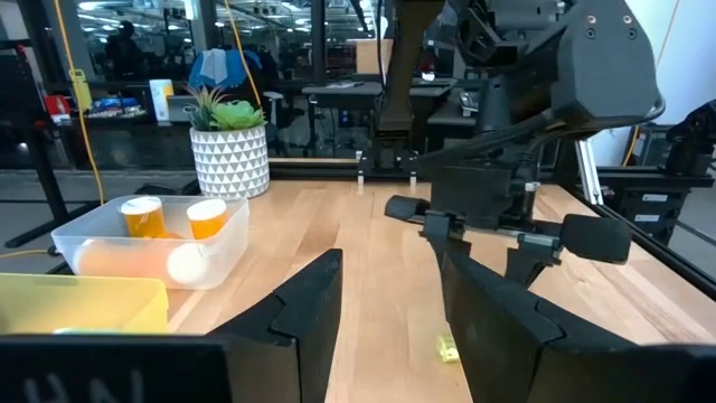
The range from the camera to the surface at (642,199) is 71.8 cm.
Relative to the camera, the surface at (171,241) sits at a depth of 37.8 cm.
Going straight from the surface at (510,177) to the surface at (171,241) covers 33.3 cm.
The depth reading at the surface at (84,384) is 3.6 cm.
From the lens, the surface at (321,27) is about 127.9 cm away.
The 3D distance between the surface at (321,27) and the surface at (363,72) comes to 30.1 cm.
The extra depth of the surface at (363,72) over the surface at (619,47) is 131.6 cm.
